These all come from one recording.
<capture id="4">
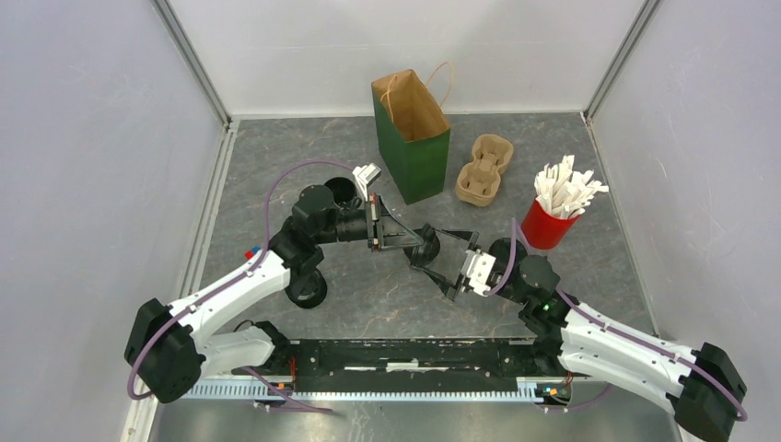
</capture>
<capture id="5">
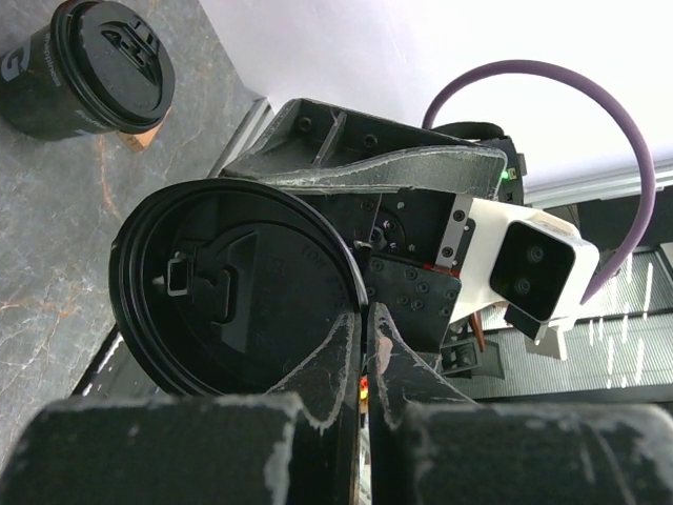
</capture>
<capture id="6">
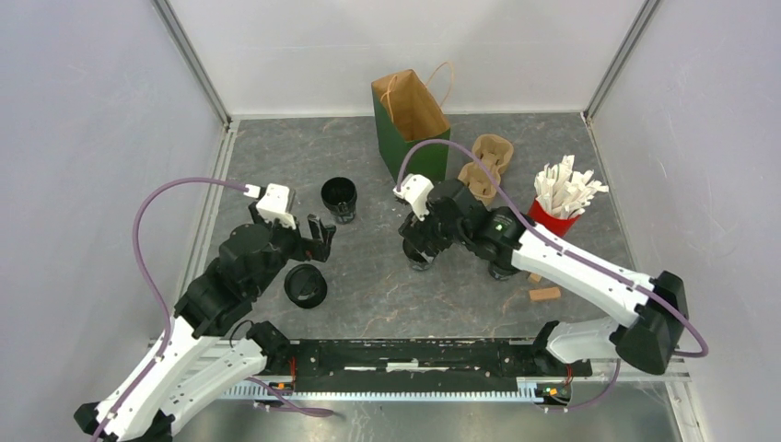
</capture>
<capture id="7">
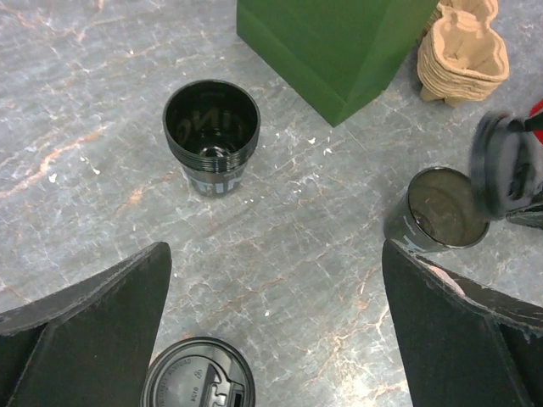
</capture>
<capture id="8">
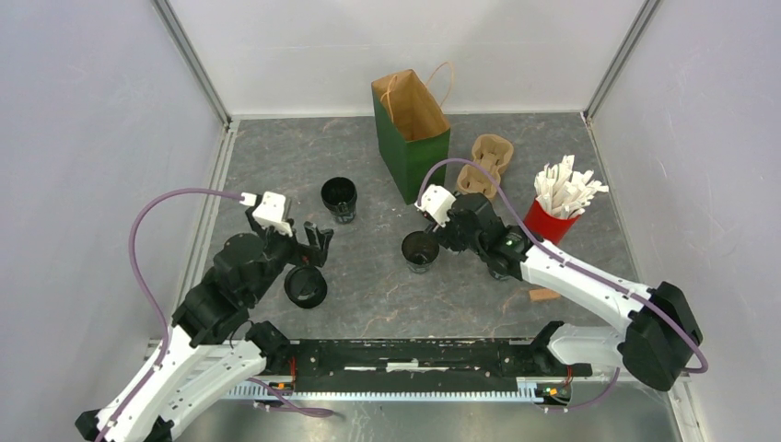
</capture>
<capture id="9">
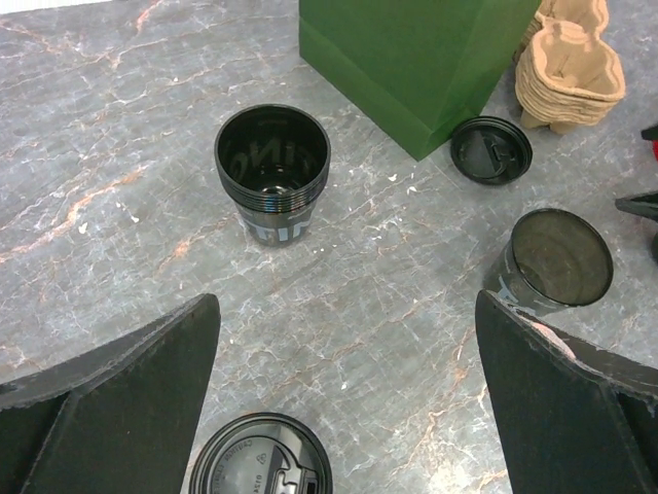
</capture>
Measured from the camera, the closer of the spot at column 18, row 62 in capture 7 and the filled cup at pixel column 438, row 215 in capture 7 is the filled cup at pixel column 438, row 215 in capture 7.
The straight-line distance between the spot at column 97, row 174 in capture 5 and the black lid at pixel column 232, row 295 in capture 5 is 308 mm.
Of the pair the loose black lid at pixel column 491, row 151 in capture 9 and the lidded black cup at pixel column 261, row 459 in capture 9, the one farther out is the loose black lid.
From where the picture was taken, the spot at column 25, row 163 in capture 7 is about 427 mm away.
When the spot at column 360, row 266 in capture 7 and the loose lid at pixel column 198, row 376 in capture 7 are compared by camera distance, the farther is the spot at column 360, row 266 in capture 7.
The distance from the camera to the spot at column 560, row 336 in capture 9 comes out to 100 mm.
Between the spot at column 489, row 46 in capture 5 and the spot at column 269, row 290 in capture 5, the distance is 598 mm.
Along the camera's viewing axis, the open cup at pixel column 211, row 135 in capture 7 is 418 mm out.
